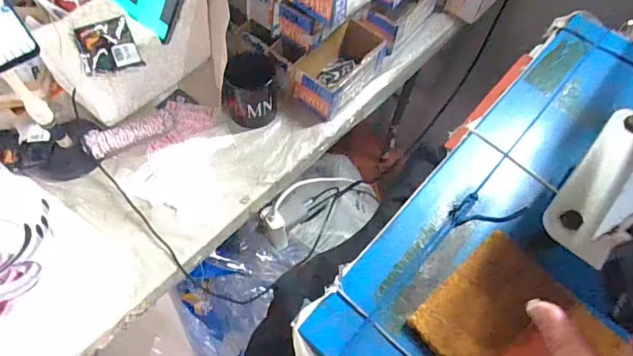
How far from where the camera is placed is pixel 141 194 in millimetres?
668

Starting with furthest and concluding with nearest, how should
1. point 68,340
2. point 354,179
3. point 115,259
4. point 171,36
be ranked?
point 354,179 > point 171,36 > point 115,259 > point 68,340

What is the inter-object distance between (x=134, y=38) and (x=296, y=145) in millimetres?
296

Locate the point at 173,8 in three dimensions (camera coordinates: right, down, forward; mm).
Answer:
(-219, -259, 670)

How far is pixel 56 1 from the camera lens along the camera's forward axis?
0.81m

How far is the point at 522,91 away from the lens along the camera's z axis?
560mm

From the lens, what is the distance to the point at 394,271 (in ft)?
1.40

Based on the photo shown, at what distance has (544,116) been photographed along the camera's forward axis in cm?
54.5

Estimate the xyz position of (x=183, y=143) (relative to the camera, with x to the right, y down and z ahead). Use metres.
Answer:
(-0.219, -0.056, 0.720)

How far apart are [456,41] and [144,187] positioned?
3.344ft

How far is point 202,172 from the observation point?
691 mm

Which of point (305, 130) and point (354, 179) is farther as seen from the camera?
point (354, 179)

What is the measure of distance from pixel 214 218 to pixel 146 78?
0.853 ft

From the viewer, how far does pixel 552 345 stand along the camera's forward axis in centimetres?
25.0

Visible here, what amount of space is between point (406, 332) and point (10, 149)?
65.9cm

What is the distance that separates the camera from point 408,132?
4.892ft

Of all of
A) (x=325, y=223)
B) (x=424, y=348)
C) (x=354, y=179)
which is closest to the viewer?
(x=424, y=348)

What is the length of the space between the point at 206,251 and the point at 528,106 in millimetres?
482

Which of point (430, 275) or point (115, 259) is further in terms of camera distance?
point (115, 259)

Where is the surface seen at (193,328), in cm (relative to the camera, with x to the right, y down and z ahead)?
(-20.9, 25.6, 74.6)

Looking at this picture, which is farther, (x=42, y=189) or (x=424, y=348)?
(x=42, y=189)

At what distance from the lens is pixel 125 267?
0.61 m

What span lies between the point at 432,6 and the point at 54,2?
2.335 feet
